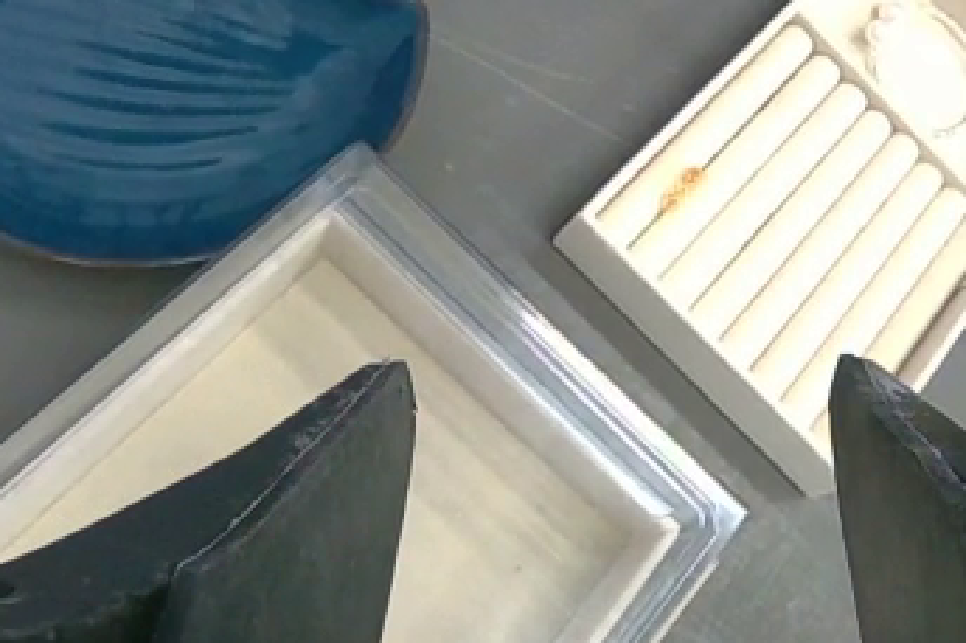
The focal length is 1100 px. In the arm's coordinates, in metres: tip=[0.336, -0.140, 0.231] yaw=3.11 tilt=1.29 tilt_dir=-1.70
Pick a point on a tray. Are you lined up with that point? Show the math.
Tray: pixel (560, 534)
Where the gripper would land, going straight down: (390, 570)
Gap right in the image ~ 0.042 m
Gap up in the image ~ 0.007 m
Image right, in the arm's axes = (cos(yaw), sin(yaw)) = (cos(3.11), sin(3.11)) = (-1.000, 0.032)
Image up, in the arm's axes = (-sin(yaw), cos(yaw)) = (-0.032, -1.000)
Move = gap right * image right + gap up * image up = 0.042 * (-1.000, 0.032) + 0.007 * (-0.032, -1.000) = (-0.042, -0.006) m
Goal = tip + move = (0.336, -0.140) + (-0.042, -0.006) = (0.294, -0.146) m
Distance to move = sqrt((-0.042)**2 + (-0.006)**2) = 0.042 m
Lined up (within 0.02 m)? 0.042 >= 0.02, so no
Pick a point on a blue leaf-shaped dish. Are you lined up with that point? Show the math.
Blue leaf-shaped dish: pixel (68, 1)
Where the gripper would land, going straight down: (390, 570)
Gap right in the image ~ -0.119 m
Gap up in the image ~ 0.167 m
Image right, in the arm's axes = (cos(yaw), sin(yaw)) = (cos(3.11), sin(3.11)) = (-1.000, 0.032)
Image up, in the arm's axes = (-sin(yaw), cos(yaw)) = (-0.032, -1.000)
Move = gap right * image right + gap up * image up = -0.119 * (-1.000, 0.032) + 0.167 * (-0.032, -1.000) = (0.114, -0.171) m
Goal = tip + move = (0.336, -0.140) + (0.114, -0.171) = (0.450, -0.311) m
Distance to move = sqrt(0.114**2 + (-0.171)**2) = 0.206 m
Lined up (within 0.02 m)? 0.206 >= 0.02, so no
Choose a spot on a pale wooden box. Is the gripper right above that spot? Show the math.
Pale wooden box: pixel (768, 192)
Where the gripper would land, going straight down: (390, 570)
Gap right in the image ~ 0.130 m
Gap up in the image ~ 0.144 m
Image right, in the arm's axes = (cos(yaw), sin(yaw)) = (cos(3.11), sin(3.11)) = (-1.000, 0.032)
Image up, in the arm's axes = (-sin(yaw), cos(yaw)) = (-0.032, -1.000)
Move = gap right * image right + gap up * image up = 0.130 * (-1.000, 0.032) + 0.144 * (-0.032, -1.000) = (-0.135, -0.140) m
Goal = tip + move = (0.336, -0.140) + (-0.135, -0.140) = (0.201, -0.280) m
Distance to move = sqrt((-0.135)**2 + (-0.140)**2) = 0.194 m
Lined up (within 0.02 m)? 0.194 >= 0.02, so no
